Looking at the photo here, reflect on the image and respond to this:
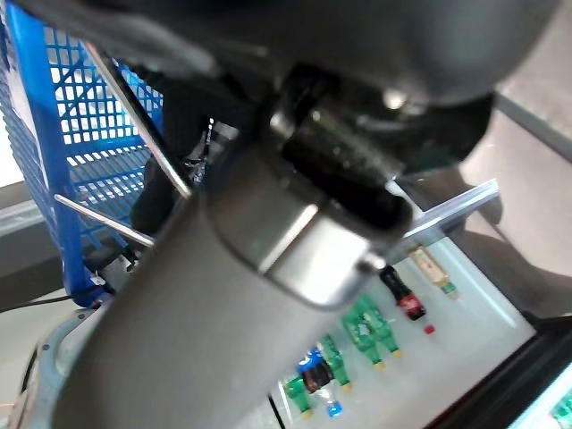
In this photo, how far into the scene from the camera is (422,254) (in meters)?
0.86

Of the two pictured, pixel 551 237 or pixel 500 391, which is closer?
pixel 500 391

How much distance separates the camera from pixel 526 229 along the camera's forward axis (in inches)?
36.88

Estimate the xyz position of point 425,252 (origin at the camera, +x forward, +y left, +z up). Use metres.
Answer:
(0.858, -0.441, -0.078)

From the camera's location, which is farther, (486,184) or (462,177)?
(462,177)

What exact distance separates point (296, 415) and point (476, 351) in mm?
532

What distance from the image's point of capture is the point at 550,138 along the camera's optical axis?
29.94 inches

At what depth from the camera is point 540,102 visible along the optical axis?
0.74 metres

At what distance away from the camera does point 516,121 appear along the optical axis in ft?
2.68

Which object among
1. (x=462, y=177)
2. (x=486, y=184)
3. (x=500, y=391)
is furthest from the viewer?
(x=462, y=177)

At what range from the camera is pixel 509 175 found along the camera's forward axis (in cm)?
91.4

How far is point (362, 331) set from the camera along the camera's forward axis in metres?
0.74

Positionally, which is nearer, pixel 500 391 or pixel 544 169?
pixel 500 391

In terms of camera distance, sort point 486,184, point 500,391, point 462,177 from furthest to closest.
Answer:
point 462,177 → point 486,184 → point 500,391

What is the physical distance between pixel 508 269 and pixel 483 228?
0.588 ft

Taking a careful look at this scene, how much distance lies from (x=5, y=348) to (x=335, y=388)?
0.88m

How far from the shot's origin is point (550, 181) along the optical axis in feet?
2.71

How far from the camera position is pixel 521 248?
3.192 ft

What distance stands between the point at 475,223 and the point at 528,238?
0.599ft

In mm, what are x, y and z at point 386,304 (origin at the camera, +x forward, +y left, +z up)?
(835, -308, -236)

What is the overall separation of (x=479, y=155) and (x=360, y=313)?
729 millimetres

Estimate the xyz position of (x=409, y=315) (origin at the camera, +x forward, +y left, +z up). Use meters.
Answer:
(0.803, -0.365, -0.262)

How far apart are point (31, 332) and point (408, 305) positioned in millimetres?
1063
